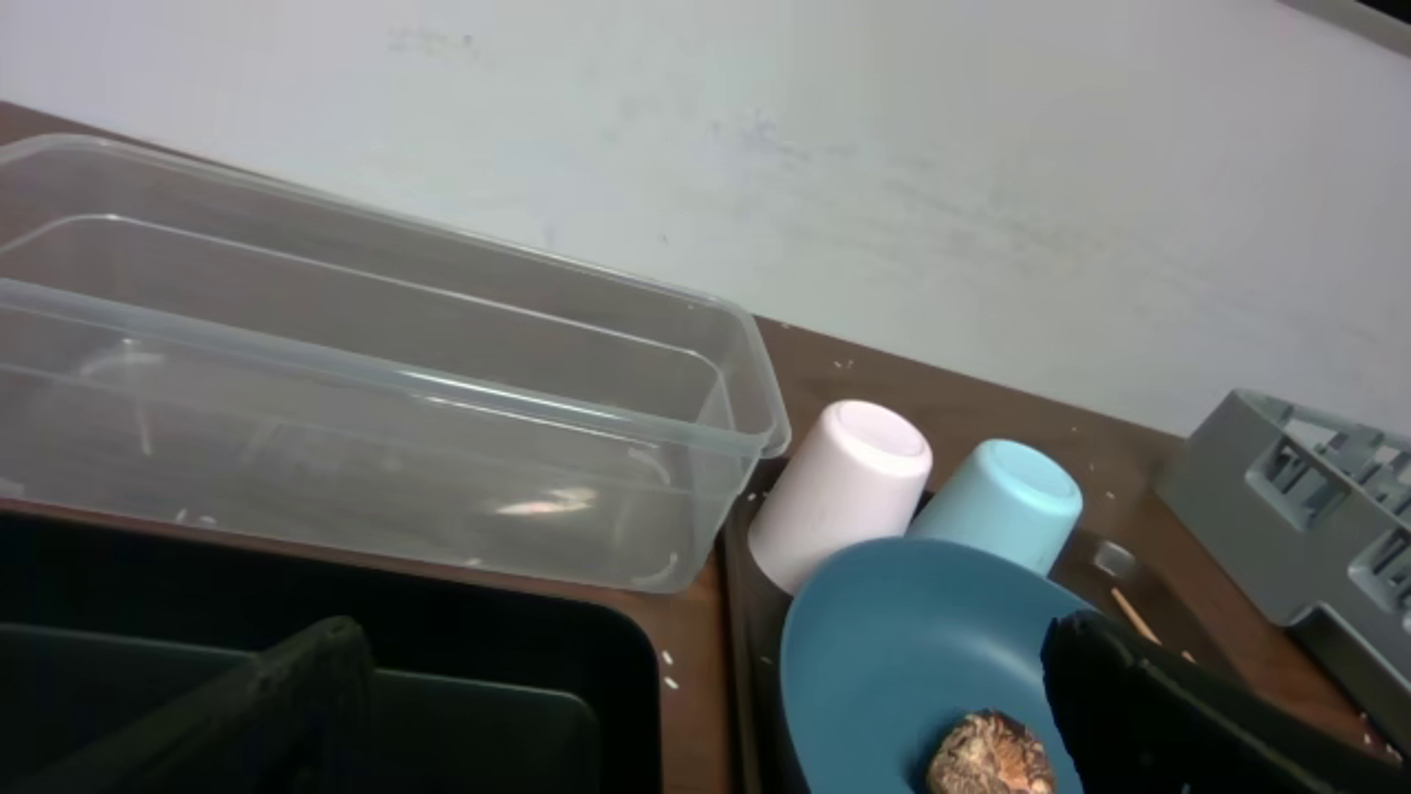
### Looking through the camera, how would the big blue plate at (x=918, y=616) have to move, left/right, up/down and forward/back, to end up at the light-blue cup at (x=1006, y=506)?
4.3 cm to the right, 5.3 cm up, 0.1 cm forward.

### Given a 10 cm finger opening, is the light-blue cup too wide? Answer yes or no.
No.

